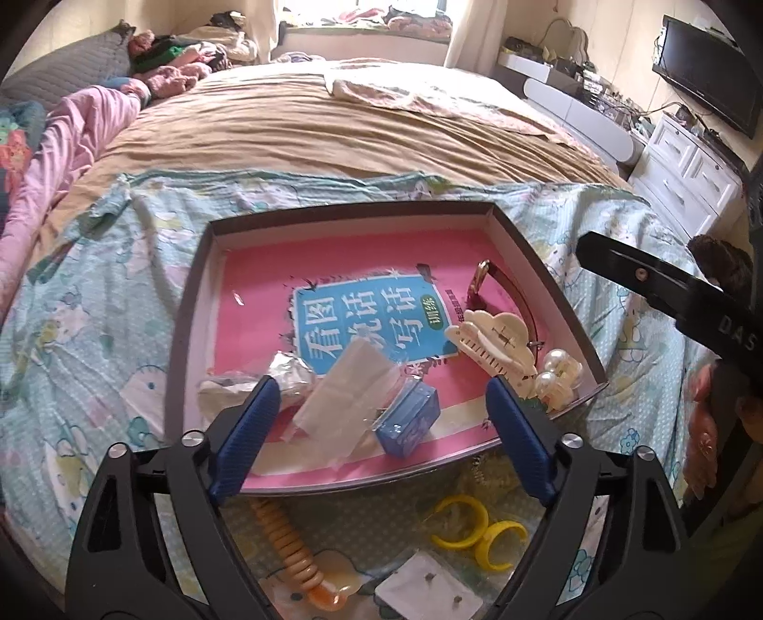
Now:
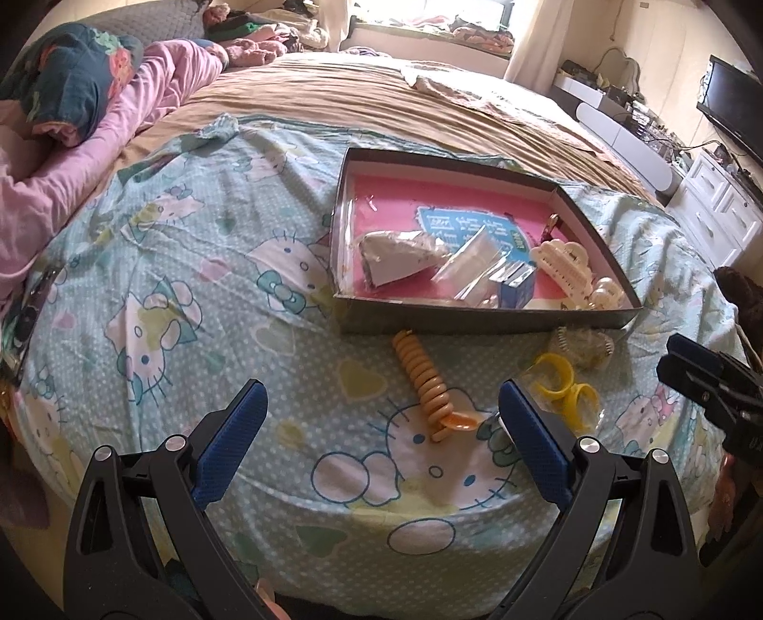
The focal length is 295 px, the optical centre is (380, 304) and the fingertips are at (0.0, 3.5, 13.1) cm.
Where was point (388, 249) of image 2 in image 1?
[225, 401]
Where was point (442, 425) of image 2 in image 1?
[310, 597]
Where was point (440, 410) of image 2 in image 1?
[309, 581]
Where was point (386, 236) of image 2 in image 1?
[221, 386]
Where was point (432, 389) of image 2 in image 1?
[297, 563]
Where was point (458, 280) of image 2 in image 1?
[319, 429]
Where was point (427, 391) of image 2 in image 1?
[292, 565]
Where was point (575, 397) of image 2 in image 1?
[489, 545]
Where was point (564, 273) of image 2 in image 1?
[493, 359]
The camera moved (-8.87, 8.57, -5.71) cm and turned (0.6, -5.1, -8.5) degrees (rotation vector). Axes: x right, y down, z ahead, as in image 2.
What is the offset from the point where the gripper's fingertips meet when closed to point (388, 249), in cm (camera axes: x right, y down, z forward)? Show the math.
In image 1: (225, 401)
Lens distortion: too large to triangulate
Depth by eye ≈ 21.1 cm
Right of the camera = (x − centre x) × depth / focal length = (388 − 380) × 21.1 / 295 = 0.6 cm
Down from the camera = (y − centre y) × depth / focal length = (249 − 304) × 21.1 / 295 = -3.9 cm
Offset = (right, down, depth) − fingertips = (0.6, -3.9, 21.1) − (0.0, 3.5, 13.1) = (0.6, -7.4, 8.0) cm
Between the fingers? no
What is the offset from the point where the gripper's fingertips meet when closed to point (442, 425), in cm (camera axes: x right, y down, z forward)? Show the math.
In image 1: (310, 597)
Lens distortion: too large to triangulate
Depth by eye ≈ 15.5 cm
Right of the camera ≈ 3.5 cm
Down from the camera ≈ 6.9 cm
Offset = (right, down, depth) − fingertips = (3.5, 6.9, 15.5) − (0.0, 3.5, 13.1) = (3.5, 3.4, 2.4) cm
Between the fingers? no
